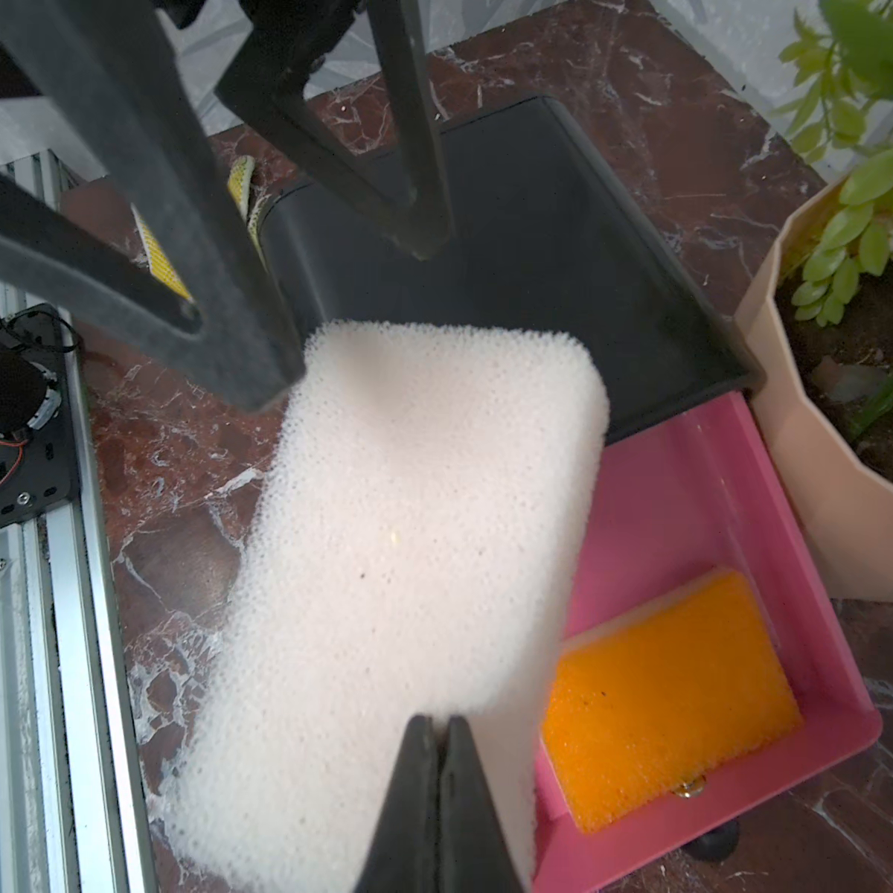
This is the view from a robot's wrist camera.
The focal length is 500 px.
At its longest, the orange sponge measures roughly 11.3 cm.
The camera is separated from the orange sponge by 22.8 cm.
